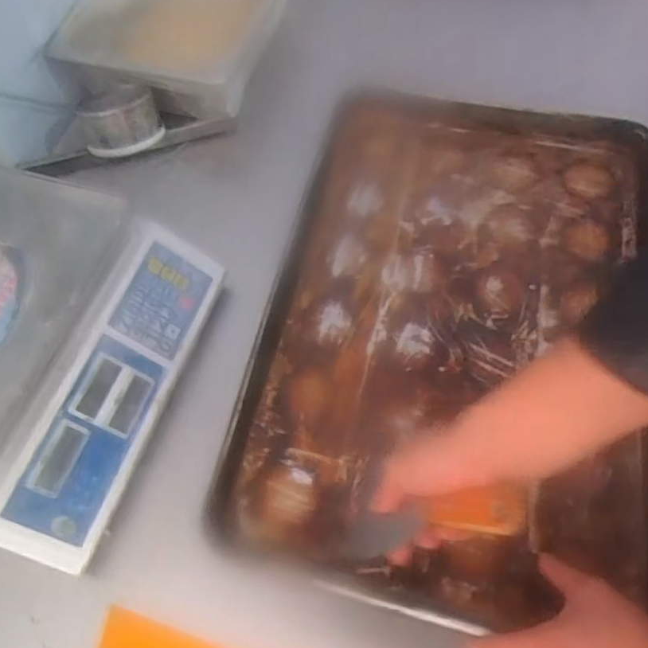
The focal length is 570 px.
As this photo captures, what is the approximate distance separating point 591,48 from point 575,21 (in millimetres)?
108

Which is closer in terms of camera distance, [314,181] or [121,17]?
[314,181]

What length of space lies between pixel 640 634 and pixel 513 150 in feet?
1.845

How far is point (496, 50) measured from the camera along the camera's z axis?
1400mm

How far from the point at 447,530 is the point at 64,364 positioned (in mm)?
374

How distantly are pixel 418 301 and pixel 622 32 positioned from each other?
1133mm

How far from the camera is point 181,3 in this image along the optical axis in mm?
816

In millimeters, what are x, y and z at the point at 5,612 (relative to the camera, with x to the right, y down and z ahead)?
(-285, 257, 517)

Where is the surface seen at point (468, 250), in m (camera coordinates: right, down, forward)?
(0.175, -0.090, 0.698)

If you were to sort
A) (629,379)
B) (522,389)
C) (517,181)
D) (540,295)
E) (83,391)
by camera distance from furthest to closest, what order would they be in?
(517,181) → (540,295) → (83,391) → (522,389) → (629,379)

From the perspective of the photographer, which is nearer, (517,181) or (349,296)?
(349,296)

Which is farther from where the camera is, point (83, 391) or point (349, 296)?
point (349, 296)

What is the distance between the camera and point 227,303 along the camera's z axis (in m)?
0.699

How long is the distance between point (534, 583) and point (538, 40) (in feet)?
4.219

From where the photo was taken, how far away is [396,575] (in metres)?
0.536

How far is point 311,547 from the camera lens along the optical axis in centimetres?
53.4

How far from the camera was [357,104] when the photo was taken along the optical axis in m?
0.749

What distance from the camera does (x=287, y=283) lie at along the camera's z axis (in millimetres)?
672

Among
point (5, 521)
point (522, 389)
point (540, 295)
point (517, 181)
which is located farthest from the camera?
point (517, 181)

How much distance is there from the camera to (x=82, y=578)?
1.786ft

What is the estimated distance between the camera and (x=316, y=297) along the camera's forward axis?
66.7 cm

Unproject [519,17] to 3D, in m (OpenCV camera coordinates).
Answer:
(0.451, -0.706, 1.294)

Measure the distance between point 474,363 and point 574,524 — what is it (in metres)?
0.176
